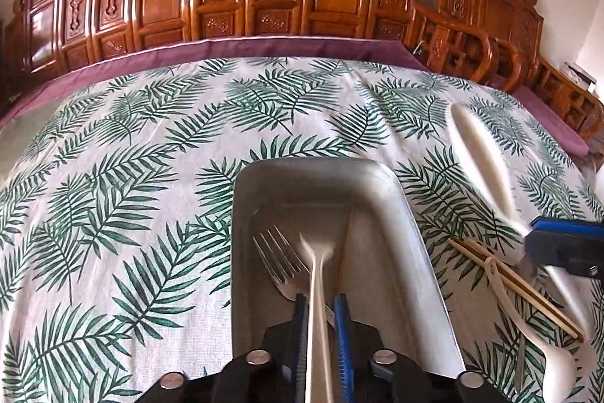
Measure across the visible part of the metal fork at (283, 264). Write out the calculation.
True size ≈ 2.7 cm
Edges: (269, 273), (298, 255)
Apparent size = √((298 - 269)² + (273 - 255)²) = 34 px
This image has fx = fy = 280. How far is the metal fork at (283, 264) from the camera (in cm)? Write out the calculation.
Distance from the camera = focal length · true size / apparent size = 280 · 2.7 / 34 = 22.2 cm
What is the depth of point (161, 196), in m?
0.240
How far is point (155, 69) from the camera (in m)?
0.415
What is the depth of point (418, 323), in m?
0.183
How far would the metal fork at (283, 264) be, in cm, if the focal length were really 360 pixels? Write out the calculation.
Distance from the camera = focal length · true size / apparent size = 360 · 2.7 / 34 = 28.6 cm
